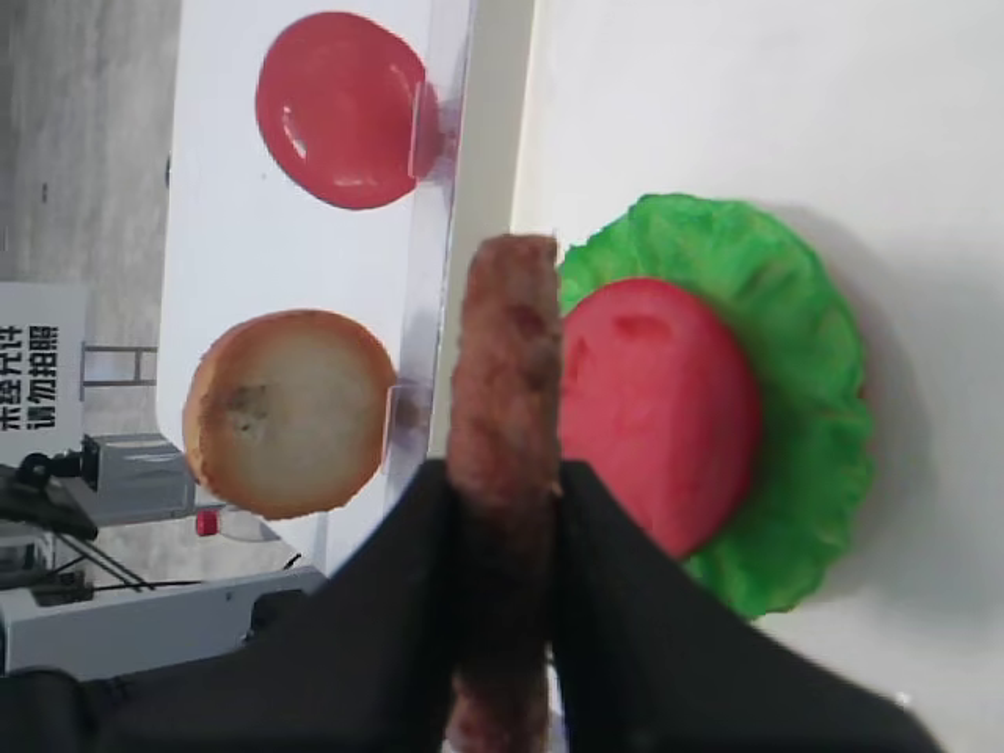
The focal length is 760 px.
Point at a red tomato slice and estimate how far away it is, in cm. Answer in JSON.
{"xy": [659, 410], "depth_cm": 21.0}
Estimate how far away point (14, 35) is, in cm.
669.2
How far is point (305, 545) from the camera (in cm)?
47.2
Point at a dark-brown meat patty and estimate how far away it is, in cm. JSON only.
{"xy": [505, 375], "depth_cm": 10.1}
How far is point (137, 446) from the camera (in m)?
1.323
